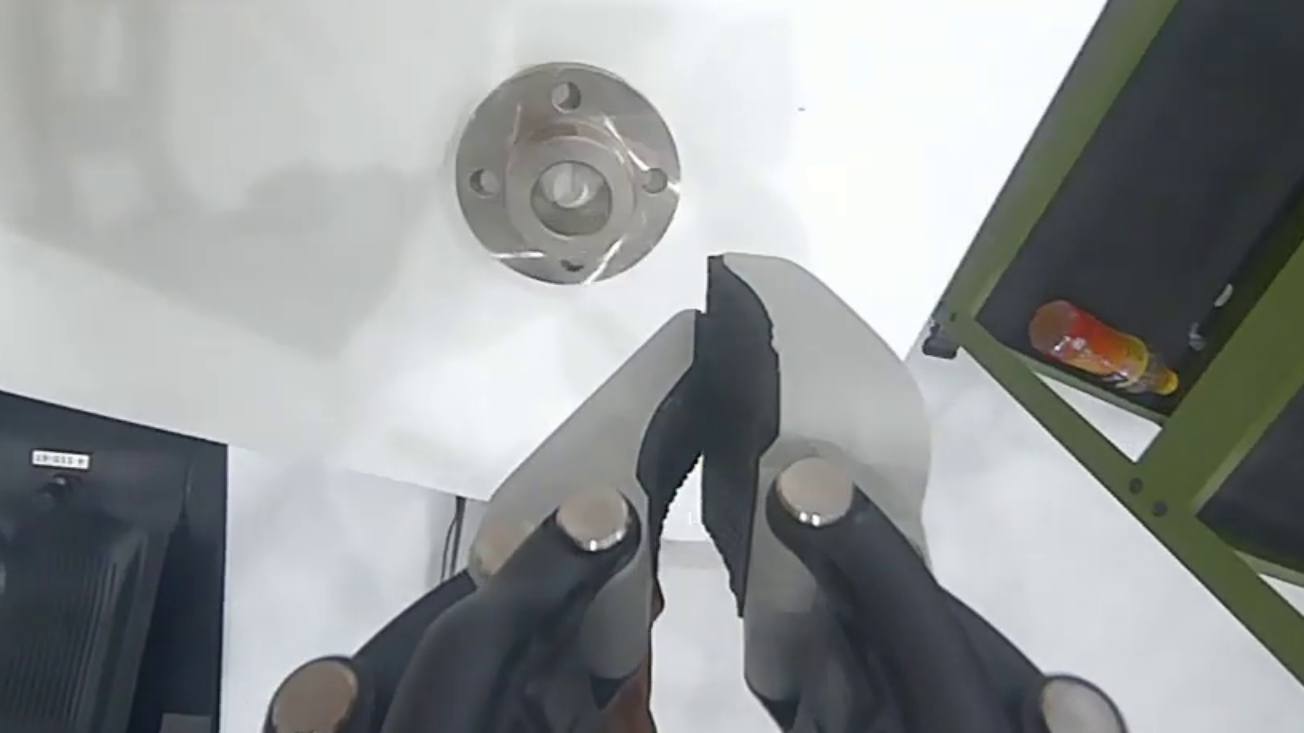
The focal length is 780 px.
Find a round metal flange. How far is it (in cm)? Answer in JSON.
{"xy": [562, 167], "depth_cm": 18.3}
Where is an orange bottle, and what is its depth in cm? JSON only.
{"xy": [1060, 330], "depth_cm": 82.8}
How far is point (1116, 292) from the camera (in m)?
0.85
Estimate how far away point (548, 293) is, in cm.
21.6
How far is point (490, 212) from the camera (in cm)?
19.0
